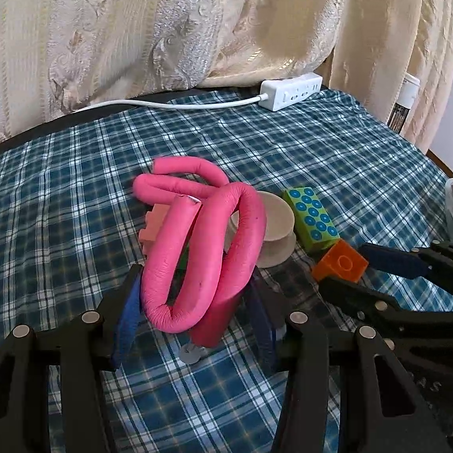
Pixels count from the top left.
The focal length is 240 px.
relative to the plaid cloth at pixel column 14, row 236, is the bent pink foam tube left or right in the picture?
Right.
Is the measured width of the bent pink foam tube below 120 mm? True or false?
True.
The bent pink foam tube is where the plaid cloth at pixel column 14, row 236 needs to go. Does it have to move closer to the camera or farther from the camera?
Closer.
